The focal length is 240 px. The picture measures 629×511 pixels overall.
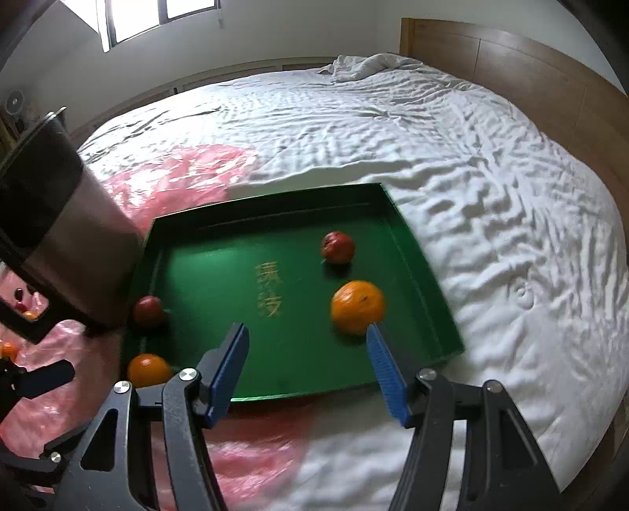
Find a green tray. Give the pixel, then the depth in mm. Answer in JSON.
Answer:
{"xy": [220, 283], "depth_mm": 236}

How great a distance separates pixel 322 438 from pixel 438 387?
0.120 m

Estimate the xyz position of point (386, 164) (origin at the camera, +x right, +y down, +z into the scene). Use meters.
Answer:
(0.122, -0.152, 0.340)

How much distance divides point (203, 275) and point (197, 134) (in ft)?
1.399

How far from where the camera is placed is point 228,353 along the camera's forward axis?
90mm

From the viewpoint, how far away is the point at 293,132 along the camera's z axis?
1.432ft

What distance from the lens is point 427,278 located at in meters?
0.208

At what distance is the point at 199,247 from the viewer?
10.47 inches

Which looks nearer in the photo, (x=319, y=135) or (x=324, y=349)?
(x=324, y=349)

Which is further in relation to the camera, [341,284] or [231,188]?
[231,188]

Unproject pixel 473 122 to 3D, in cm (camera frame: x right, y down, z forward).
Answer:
(44.2, -37.6, 45.1)

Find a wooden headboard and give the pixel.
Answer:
(511, 59)

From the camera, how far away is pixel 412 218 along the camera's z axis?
27.7 cm

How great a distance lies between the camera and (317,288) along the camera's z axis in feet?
0.755

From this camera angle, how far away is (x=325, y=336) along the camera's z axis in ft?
0.659

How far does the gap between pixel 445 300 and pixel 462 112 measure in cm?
62.8

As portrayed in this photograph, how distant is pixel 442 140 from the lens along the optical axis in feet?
1.395

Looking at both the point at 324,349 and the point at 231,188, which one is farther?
the point at 231,188

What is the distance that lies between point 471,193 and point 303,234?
0.257 metres
